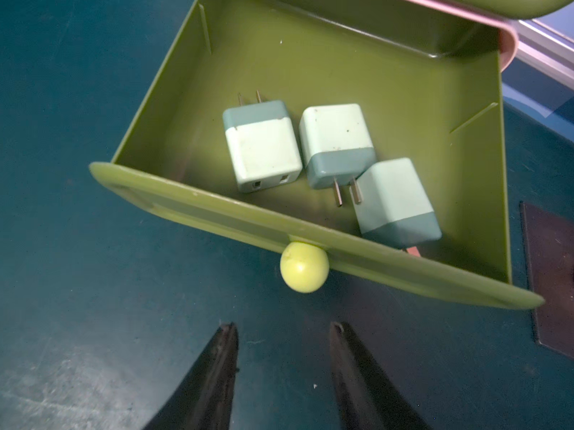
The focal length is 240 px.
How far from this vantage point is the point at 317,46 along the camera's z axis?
19.3 centimetres

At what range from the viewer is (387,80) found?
0.638 ft

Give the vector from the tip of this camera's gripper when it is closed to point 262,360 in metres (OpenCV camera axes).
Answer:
(-0.016, 0.056, 0.093)

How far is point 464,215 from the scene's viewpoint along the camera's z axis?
157mm

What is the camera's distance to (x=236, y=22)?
0.183 metres

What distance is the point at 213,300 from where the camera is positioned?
7.78 inches

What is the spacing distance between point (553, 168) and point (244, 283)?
17.08 inches

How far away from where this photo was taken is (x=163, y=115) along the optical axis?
0.420 ft

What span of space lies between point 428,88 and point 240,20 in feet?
0.520

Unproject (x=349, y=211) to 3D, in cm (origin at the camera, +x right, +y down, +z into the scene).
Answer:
(4.2, -0.2, 16.6)

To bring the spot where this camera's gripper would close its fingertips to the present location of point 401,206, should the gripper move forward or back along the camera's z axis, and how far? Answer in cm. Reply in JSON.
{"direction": "forward", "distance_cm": 4.1}

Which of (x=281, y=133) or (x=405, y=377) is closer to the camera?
(x=281, y=133)

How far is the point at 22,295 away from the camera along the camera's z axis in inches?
6.80

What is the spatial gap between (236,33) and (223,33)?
1.5cm

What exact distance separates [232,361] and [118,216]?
187 mm

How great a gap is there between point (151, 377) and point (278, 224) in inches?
6.21

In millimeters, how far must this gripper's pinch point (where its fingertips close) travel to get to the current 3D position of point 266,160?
87

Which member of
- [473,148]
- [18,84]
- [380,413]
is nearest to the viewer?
[380,413]

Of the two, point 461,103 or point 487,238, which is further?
point 461,103

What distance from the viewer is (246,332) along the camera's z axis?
0.194 meters

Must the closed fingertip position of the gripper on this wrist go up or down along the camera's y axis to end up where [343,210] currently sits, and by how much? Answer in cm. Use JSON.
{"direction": "up", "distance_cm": 5.2}

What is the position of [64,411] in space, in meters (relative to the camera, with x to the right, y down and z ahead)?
(-0.148, 0.121, 0.155)

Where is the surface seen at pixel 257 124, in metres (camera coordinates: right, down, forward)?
(-0.017, -0.049, 0.137)

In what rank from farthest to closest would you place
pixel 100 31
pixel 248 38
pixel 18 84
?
pixel 100 31, pixel 18 84, pixel 248 38

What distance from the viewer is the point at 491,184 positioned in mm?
144

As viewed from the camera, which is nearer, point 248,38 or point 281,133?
point 281,133

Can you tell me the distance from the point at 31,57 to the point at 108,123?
12.5 cm
